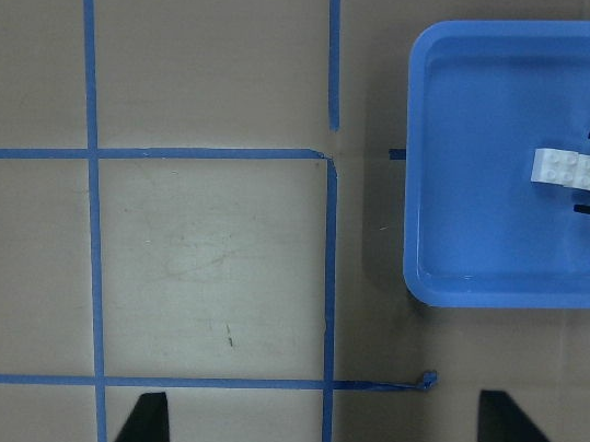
Q: Find the distance between pixel (x=453, y=359) and the camera. In centimetres, please.
A: approx. 52.9 cm
Q: In three-dimensional space, how far apart are the tray near (x=458, y=169) and pixel (x=243, y=186)? In centimetres, please.
A: approx. 21.4 cm
Q: Give the depth of pixel (x=325, y=172) relative to the camera. In centimetres, please.
A: approx. 50.8 cm
Q: Give the depth of pixel (x=9, y=43) relative to the camera. In centimetres, please.
A: approx. 49.7 cm
Q: how far away is pixel (x=7, y=178) from pixel (x=453, y=359)
In centimetres, please.
A: approx. 49.4 cm
